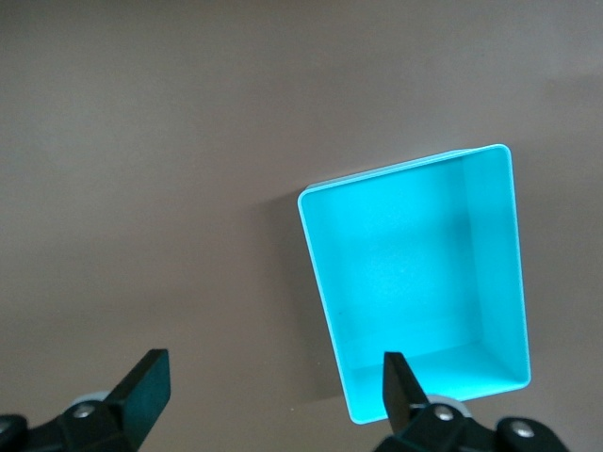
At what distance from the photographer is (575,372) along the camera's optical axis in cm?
58.6

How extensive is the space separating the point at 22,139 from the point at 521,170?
2.202ft

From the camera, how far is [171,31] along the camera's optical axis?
17.56 inches

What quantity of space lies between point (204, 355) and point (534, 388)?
21.08 inches

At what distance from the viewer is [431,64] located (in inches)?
18.26

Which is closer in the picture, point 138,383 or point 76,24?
point 138,383

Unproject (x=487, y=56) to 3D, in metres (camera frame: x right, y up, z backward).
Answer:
(0.236, 0.219, -0.464)

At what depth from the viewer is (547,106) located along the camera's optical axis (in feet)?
1.578

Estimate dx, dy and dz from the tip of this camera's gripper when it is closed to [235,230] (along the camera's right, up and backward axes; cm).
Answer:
(-8.5, 5.6, -34.7)

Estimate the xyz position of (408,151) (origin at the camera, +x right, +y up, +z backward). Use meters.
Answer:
(0.141, 0.103, -0.490)

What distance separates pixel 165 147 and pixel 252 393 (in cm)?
39.6

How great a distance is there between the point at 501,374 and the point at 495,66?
414 millimetres

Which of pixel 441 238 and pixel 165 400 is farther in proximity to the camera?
pixel 441 238

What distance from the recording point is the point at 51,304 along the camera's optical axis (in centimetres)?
53.0

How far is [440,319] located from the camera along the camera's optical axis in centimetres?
55.4

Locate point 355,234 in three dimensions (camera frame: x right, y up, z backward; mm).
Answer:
(73, -9, -516)

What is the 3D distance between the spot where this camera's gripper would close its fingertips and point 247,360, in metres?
0.431

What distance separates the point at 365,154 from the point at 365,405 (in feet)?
1.127

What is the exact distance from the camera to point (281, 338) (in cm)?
55.5

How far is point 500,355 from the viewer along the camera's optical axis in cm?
52.1

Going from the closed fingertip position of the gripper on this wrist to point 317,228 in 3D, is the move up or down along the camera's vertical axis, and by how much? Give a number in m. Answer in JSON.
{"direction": "up", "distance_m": 0.059}

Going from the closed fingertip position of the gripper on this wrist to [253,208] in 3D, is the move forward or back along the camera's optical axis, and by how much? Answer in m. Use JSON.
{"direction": "forward", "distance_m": 0.340}

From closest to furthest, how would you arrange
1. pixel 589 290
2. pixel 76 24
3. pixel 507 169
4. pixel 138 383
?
pixel 138 383, pixel 507 169, pixel 76 24, pixel 589 290

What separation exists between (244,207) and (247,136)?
9.6cm

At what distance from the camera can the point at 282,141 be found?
1.583ft

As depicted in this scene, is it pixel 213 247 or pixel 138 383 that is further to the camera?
pixel 213 247

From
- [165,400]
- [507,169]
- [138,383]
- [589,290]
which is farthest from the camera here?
[589,290]
